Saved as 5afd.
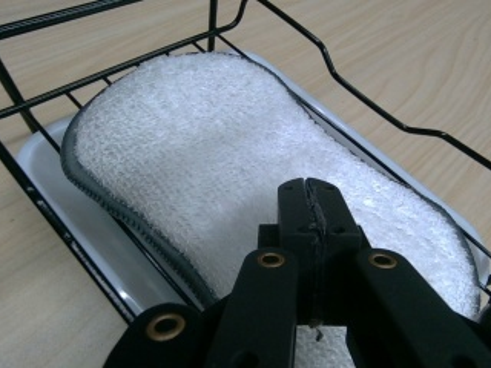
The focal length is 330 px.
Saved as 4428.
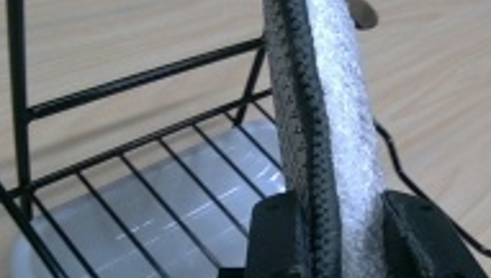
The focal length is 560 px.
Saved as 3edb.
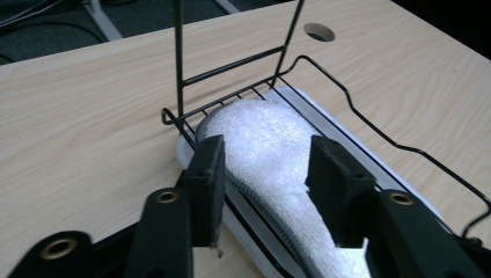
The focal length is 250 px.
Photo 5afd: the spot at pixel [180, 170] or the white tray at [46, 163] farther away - The white tray at [46, 163]
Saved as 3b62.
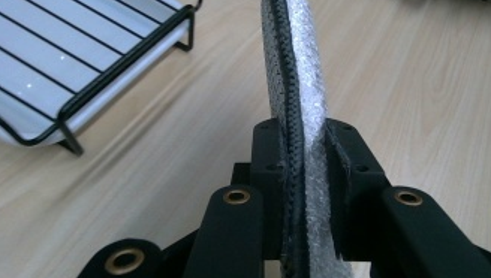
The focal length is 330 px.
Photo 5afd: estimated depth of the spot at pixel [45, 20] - 5.2 inches
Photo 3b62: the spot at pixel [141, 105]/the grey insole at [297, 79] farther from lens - The spot at pixel [141, 105]
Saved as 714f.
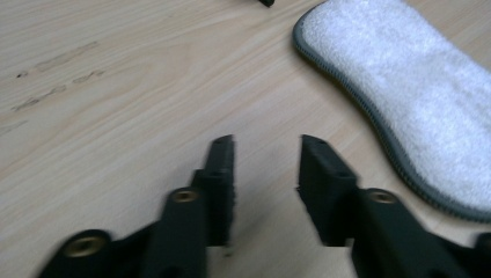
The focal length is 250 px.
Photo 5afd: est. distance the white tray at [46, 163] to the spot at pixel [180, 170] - 2.8 inches
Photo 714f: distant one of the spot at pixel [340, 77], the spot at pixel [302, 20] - The spot at pixel [302, 20]
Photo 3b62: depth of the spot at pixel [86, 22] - 9.7 inches
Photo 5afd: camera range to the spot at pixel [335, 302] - 2.9 inches
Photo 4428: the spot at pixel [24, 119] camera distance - 6.8 inches
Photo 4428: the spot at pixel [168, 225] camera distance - 8.8 inches
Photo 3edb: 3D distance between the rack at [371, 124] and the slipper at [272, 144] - 5.9 inches
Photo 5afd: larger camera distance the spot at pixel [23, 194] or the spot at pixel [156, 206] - The spot at pixel [23, 194]
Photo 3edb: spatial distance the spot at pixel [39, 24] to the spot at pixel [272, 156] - 64.7 inches
